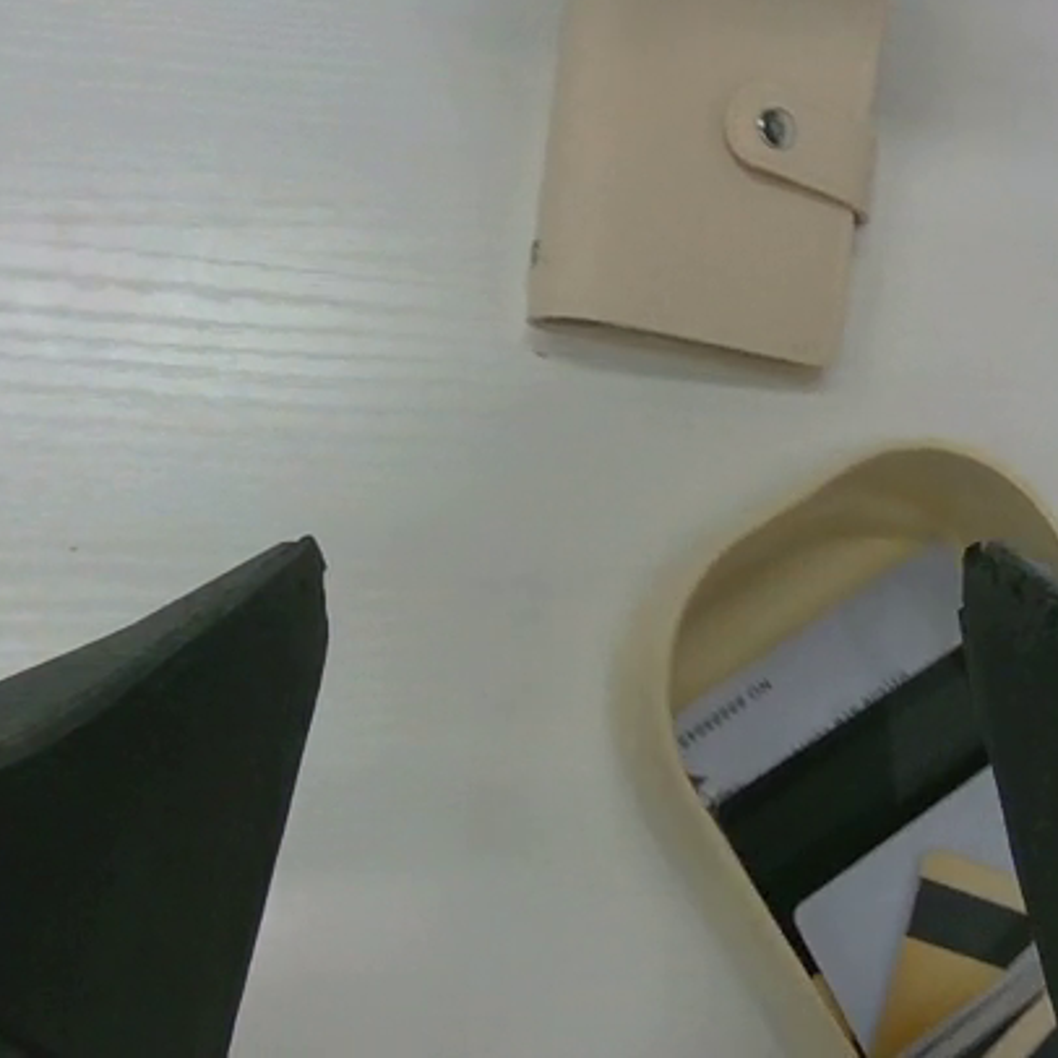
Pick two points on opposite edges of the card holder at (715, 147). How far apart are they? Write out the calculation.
Real size ≈ 7.8 cm
Opposite edges: (557, 103), (874, 151)
Size in pixels = √((874 - 557)² + (151 - 103)²) = 321 px
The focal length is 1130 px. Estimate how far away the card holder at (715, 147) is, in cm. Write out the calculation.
Distance from the camera = focal length × real size / size in pixels = 1130 × 7.8 / 321 = 27.5 cm
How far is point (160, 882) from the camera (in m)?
0.100
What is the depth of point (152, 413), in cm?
23.3
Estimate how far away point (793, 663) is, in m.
0.254
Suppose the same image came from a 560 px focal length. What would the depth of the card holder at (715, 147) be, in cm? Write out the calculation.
Distance from the camera = focal length × real size / size in pixels = 560 × 7.8 / 321 = 13.6 cm
